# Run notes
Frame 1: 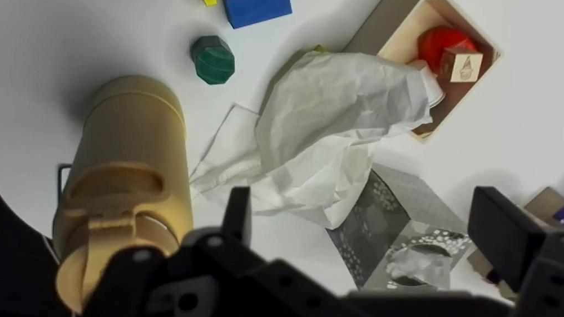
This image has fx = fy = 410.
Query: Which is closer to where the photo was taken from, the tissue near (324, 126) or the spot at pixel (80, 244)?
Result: the spot at pixel (80, 244)
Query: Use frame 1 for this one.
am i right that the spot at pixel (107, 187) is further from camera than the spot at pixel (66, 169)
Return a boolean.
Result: false
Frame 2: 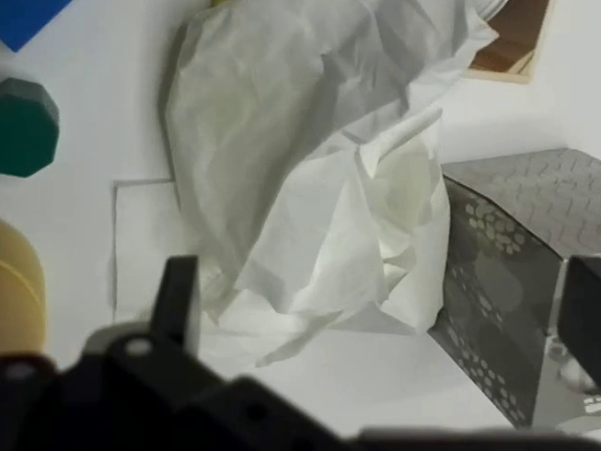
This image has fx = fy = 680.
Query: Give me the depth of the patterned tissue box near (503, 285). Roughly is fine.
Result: 37 cm
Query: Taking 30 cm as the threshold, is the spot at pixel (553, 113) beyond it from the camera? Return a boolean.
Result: true
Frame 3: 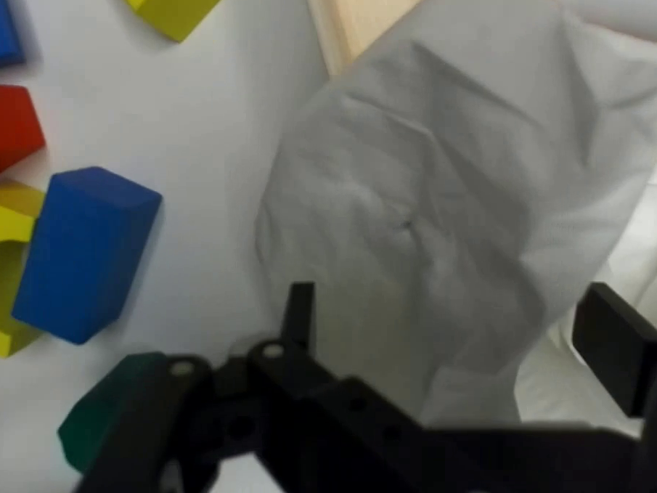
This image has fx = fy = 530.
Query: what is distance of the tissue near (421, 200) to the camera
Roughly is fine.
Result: 13 cm
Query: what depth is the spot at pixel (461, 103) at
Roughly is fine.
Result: 11 cm
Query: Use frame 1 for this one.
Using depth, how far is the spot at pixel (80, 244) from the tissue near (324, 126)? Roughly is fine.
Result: 27 cm
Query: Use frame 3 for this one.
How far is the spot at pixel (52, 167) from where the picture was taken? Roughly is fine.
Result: 23 cm
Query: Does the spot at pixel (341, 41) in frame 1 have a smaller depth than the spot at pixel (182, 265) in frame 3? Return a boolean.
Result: false
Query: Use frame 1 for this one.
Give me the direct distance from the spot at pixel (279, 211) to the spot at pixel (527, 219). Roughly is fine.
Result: 40 cm
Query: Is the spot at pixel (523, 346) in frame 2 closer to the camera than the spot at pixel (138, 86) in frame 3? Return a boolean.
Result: false
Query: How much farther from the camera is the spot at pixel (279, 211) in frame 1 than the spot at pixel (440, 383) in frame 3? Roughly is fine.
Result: 40 cm
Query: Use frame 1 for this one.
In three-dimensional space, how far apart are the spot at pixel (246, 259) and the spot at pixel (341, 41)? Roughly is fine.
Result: 40 cm
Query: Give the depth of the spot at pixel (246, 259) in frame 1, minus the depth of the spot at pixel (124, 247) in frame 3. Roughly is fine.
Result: -10 cm
